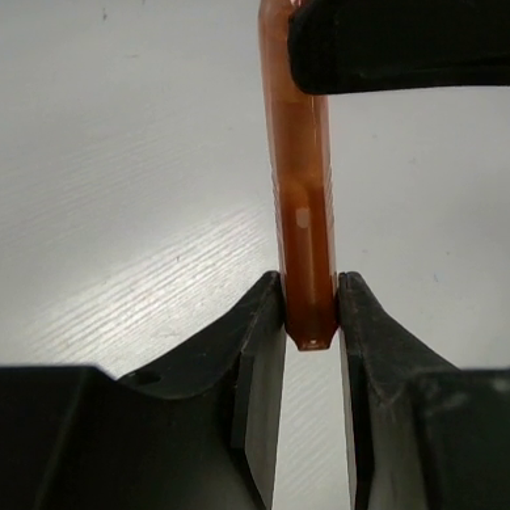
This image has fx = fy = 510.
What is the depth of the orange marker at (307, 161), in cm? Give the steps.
Actual size: about 1.3 cm
Edges: (271, 165), (329, 160)
Size in the image = sqrt((329 - 271)^2 + (165 - 160)^2) = 58 px
Depth = focal length * actual size / size in the image = 510 * 1.3 / 58 = 11.4 cm
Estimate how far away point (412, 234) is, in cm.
44.8
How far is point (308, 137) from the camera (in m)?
0.109
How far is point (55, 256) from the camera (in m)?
0.332
